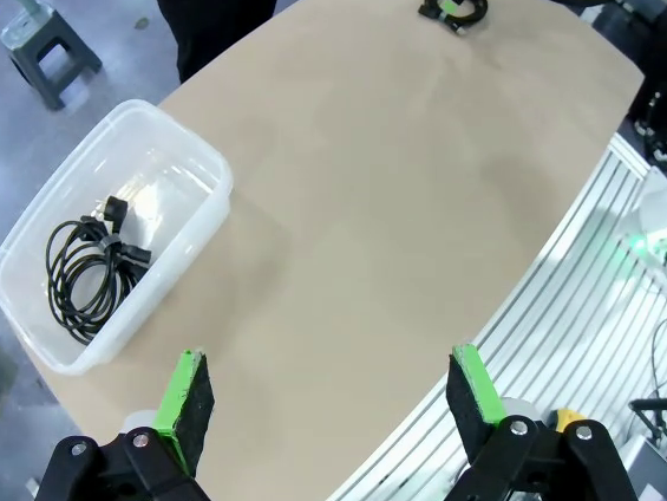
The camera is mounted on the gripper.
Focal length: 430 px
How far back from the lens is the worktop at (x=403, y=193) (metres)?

About 0.603m.

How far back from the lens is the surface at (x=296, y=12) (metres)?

About 0.697m.

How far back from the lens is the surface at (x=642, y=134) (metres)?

About 1.651m.

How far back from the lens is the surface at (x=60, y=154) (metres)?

About 1.602m.

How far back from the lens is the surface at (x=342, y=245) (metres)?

About 0.580m.

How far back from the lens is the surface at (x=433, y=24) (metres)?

About 0.698m.

